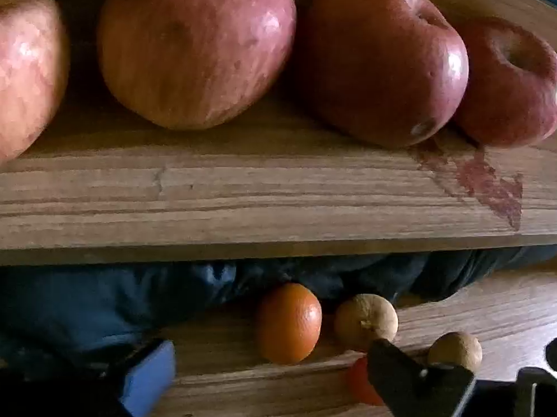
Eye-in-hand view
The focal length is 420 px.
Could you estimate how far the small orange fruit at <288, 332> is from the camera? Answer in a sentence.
From the viewpoint of this photo, the small orange fruit at <288, 332> is 16.1 cm away.

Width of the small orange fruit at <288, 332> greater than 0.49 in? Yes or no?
yes

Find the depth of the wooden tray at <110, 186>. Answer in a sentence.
In camera coordinates, the wooden tray at <110, 186> has a depth of 12.5 cm.

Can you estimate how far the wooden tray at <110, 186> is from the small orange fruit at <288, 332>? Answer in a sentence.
The distance from the small orange fruit at <288, 332> to the wooden tray at <110, 186> is 8.7 cm.

